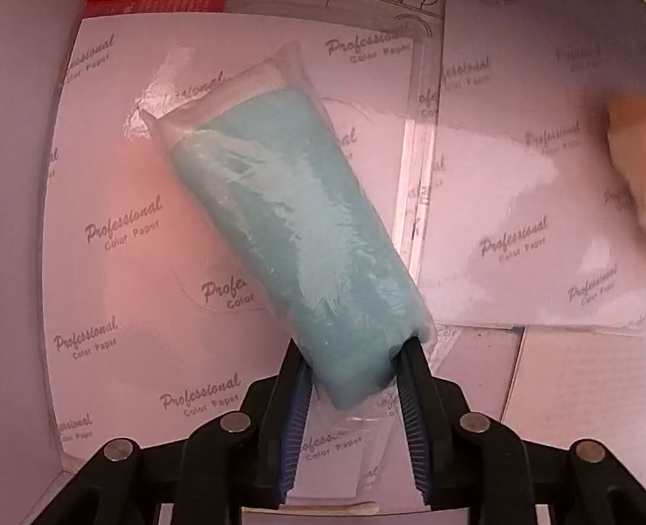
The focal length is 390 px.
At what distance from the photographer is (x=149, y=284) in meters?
0.140

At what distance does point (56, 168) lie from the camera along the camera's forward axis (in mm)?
133

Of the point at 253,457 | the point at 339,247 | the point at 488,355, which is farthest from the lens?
the point at 488,355

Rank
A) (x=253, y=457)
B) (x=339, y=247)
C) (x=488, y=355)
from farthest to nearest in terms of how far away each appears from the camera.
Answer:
1. (x=488, y=355)
2. (x=339, y=247)
3. (x=253, y=457)

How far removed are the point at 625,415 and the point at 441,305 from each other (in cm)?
14.6

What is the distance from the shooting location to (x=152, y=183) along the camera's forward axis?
13.6cm

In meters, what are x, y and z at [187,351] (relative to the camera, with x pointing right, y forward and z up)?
(-0.053, 0.143, -0.034)

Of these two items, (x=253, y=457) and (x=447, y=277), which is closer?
(x=253, y=457)

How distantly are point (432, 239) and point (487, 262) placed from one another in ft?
0.084

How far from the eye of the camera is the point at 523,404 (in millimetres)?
155

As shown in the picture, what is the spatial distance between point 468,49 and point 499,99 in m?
0.024

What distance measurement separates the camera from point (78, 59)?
128 mm

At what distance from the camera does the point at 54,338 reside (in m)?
0.142

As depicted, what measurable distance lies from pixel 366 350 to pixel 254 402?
0.122ft

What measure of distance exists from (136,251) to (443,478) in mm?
128

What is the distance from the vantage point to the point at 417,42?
134mm

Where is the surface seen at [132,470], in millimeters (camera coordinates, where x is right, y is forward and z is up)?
(-38, 63, -41)

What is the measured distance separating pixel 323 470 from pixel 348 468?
1.1 cm

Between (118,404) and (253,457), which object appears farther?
(118,404)

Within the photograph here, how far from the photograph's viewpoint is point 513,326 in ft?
0.492

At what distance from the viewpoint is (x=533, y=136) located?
5.51 inches

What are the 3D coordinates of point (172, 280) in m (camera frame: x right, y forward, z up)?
(-0.057, 0.140, -0.007)

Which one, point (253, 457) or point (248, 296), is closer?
point (253, 457)
